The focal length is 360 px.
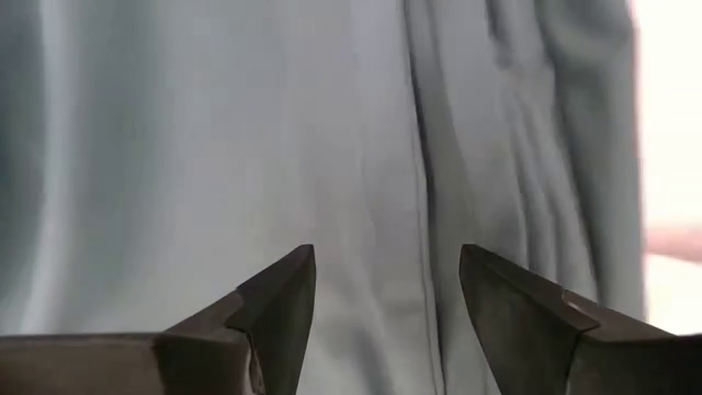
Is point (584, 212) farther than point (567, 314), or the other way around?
point (584, 212)

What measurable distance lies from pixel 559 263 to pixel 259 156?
11.9 cm

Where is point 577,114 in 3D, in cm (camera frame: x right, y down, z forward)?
(7.5, -2.9, 11.9)

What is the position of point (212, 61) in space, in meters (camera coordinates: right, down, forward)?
(-0.056, -0.055, 0.140)

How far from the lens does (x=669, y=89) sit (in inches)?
4.92

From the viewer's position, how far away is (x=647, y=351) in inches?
1.77

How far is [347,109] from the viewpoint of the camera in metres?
0.13

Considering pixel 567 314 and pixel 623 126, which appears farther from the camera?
pixel 623 126

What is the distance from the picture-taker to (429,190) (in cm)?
12.7

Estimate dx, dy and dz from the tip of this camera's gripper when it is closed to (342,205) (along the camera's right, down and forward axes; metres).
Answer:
(-0.015, -0.017, 0.030)

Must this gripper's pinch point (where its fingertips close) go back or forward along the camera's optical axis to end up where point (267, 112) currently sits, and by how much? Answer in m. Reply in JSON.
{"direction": "forward", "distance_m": 0.032}

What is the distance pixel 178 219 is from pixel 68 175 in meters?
0.05

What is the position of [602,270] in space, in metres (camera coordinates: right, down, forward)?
(0.086, 0.024, 0.122)

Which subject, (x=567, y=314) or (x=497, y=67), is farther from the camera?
(x=497, y=67)

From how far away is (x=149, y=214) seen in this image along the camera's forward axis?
0.496 feet

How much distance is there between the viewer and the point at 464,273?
10.2 cm

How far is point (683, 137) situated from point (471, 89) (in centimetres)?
8.2

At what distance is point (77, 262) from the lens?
15.4 cm

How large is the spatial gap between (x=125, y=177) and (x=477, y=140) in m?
0.14

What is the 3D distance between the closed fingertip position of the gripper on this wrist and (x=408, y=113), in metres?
0.05

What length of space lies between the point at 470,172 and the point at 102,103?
0.485ft

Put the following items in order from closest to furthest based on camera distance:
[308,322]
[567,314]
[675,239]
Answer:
[567,314], [308,322], [675,239]

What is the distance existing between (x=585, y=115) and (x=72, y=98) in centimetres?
19.5

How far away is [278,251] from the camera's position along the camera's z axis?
0.493ft

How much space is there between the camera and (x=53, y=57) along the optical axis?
14.2 centimetres

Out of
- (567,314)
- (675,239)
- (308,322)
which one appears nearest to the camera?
(567,314)

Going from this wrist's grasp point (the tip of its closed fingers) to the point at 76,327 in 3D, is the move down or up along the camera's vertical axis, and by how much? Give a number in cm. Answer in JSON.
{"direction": "down", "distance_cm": 3.7}
